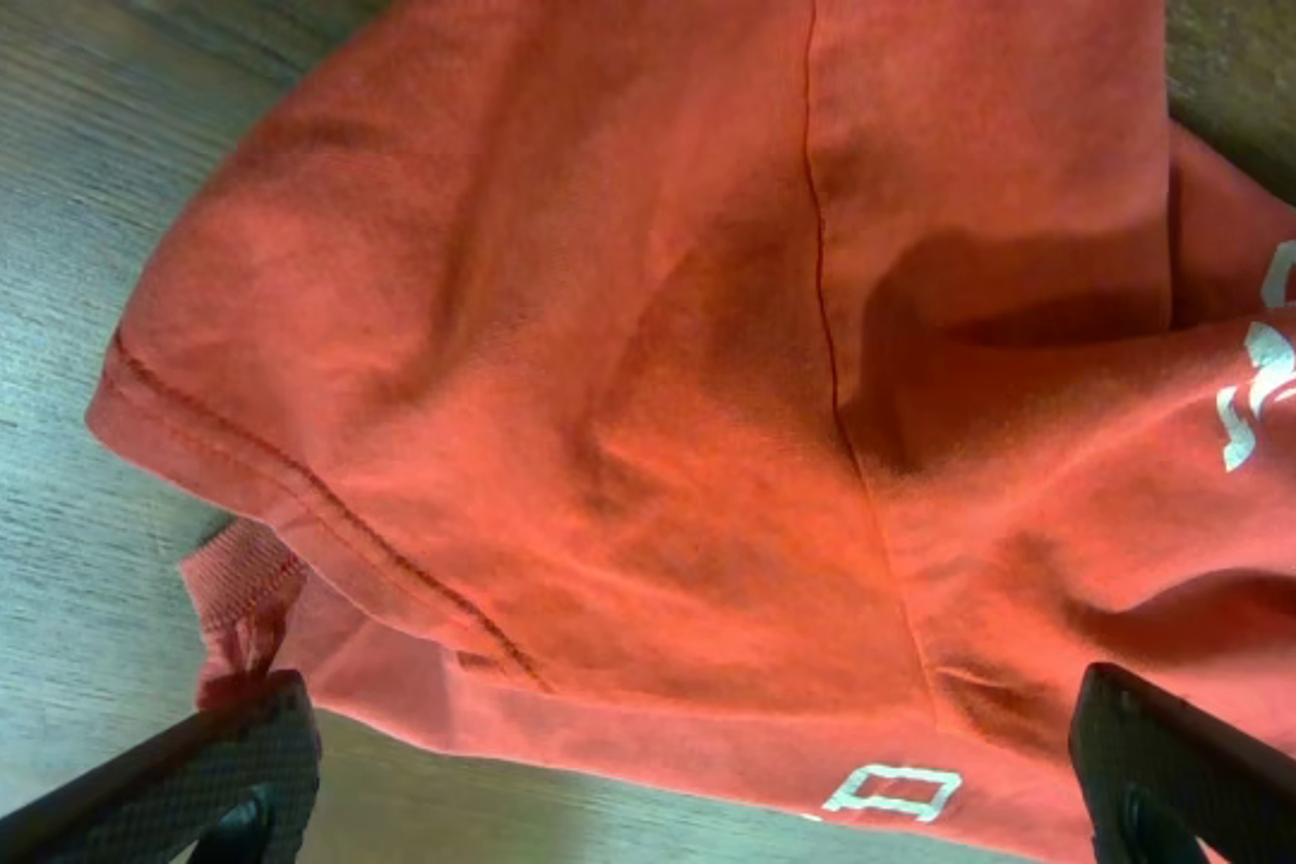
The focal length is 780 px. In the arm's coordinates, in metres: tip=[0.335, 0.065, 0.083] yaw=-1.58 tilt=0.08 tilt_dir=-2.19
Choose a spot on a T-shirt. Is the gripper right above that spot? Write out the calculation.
T-shirt: pixel (771, 387)
Going straight down, the gripper lands at: (674, 435)
Gap right in the picture ≈ 0.019 m
Gap up in the picture ≈ 0.009 m
Picture right, in the arm's axes = (cos(yaw), sin(yaw)) = (cos(-1.58), sin(-1.58)) = (-0.009, -1.000)
Picture up, in the arm's axes = (-sin(yaw), cos(yaw)) = (1.000, -0.009)
Move = gap right × picture right + gap up × picture up = 0.019 × (-0.009, -1.000) + 0.009 × (1.000, -0.009) = (0.009, -0.019) m
Target = tip + move = (0.335, 0.065) + (0.009, -0.019) = (0.344, 0.046) m
Distance to move = √(0.009² + (-0.019)²) = 0.021 m
Lined up (within 0.02 m)? 0.021 ≥ 0.02, so no
